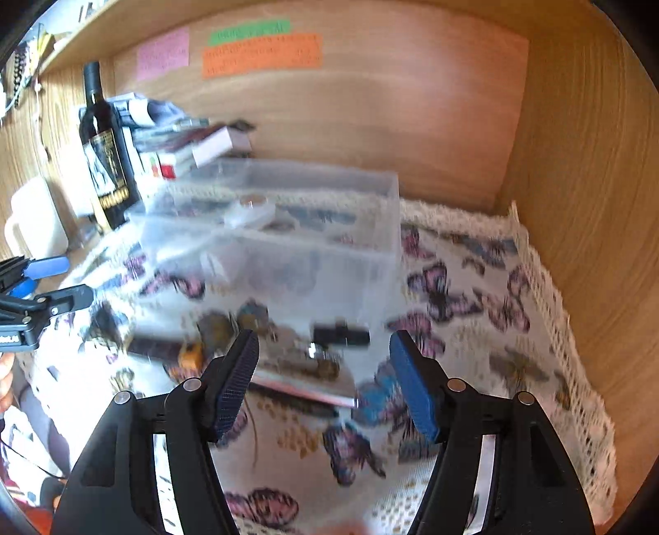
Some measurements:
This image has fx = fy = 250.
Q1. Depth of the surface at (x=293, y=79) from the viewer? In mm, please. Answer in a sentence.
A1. It's about 303 mm away.

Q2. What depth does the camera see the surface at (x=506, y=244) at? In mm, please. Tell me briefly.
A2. About 282 mm from the camera.

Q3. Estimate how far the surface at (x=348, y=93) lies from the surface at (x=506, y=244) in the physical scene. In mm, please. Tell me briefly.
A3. Around 314 mm.

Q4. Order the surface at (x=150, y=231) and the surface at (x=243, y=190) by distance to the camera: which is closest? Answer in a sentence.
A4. The surface at (x=150, y=231) is the nearer one.

